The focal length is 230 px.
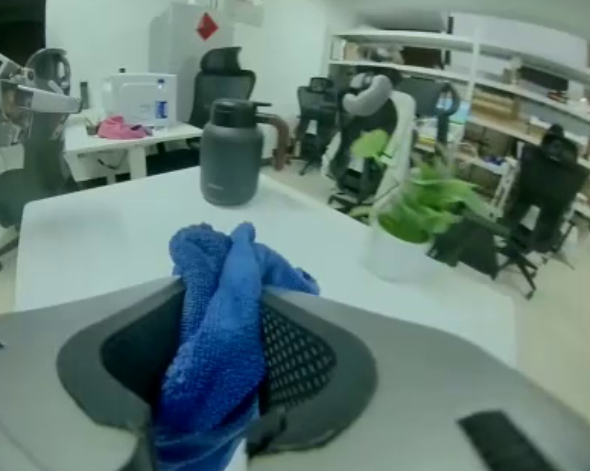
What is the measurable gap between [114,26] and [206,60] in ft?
2.860

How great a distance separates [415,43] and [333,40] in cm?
115.3

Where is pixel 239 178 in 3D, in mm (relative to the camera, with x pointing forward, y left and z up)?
(433, 106, 110)

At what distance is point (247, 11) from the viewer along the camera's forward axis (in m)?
1.415

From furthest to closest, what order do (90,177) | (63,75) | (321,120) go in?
(321,120) → (90,177) → (63,75)

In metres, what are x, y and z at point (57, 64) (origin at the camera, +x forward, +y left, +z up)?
(0.457, 1.029, 0.708)

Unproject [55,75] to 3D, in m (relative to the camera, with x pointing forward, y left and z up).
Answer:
(0.480, 1.046, 0.663)

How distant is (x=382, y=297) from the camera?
1.190ft

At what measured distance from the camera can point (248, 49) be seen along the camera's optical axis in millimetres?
1691

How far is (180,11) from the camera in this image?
0.848m

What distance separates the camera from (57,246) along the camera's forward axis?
0.249 m

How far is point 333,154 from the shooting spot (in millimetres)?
1693

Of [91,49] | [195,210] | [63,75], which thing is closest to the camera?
[195,210]

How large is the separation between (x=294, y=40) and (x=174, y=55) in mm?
1792

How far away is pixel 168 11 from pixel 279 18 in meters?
1.423

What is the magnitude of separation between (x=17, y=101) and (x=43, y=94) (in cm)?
4.5

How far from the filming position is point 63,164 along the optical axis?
74.8cm

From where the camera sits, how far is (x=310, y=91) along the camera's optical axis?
2279 millimetres

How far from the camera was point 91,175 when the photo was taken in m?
1.365

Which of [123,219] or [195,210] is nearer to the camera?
[123,219]

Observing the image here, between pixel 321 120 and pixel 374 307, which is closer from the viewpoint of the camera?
pixel 374 307

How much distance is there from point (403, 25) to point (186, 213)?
16.469ft

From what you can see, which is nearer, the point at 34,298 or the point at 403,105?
the point at 34,298
